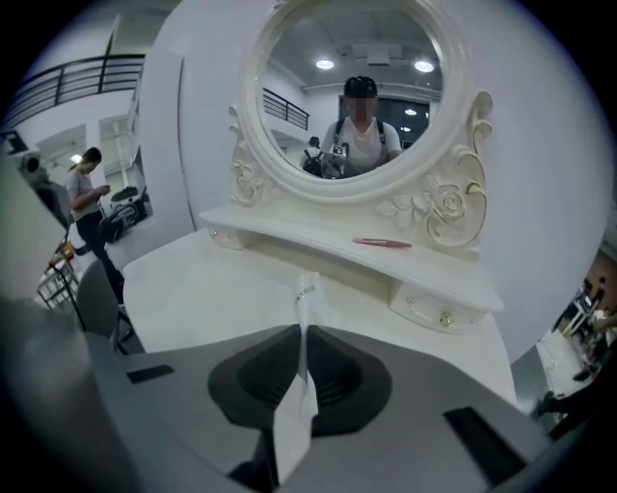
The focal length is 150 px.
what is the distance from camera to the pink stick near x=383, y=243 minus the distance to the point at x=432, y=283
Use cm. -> About 7.5 centimeters further away.
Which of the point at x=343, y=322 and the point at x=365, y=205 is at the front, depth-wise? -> Pretty sure it's the point at x=343, y=322.
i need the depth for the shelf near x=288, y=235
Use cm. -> 27.2 centimeters, roughly.
